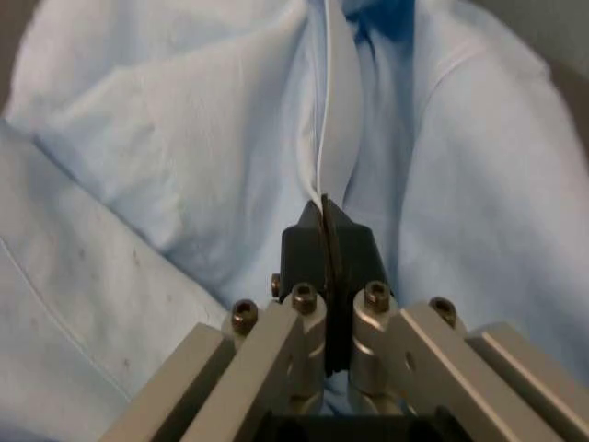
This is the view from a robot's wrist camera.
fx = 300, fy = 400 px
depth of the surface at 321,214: 13.0 centimetres.
